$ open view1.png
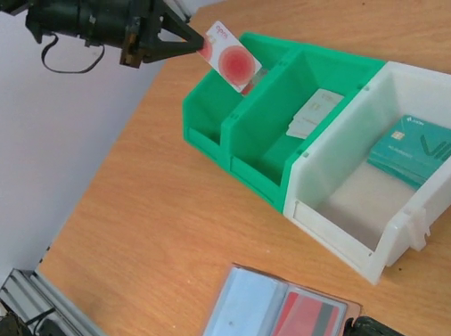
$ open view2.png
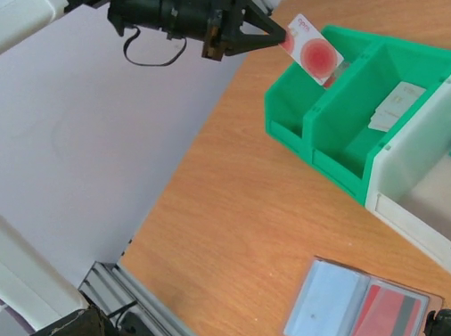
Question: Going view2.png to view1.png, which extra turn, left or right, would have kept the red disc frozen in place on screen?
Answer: left

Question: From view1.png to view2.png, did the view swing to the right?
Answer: no

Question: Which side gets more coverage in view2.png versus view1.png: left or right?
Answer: left

